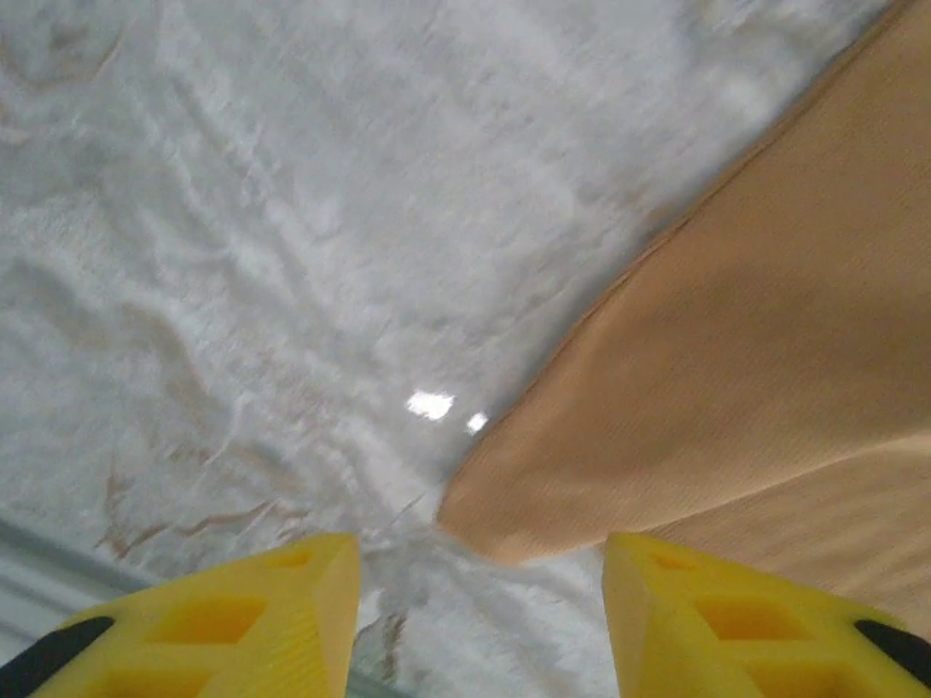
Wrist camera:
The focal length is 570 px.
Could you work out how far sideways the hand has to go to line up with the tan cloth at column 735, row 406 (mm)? right 78
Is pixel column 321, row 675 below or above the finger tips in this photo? below
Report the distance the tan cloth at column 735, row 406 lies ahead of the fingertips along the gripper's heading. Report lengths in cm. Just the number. 8.2
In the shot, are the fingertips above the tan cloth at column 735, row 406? no
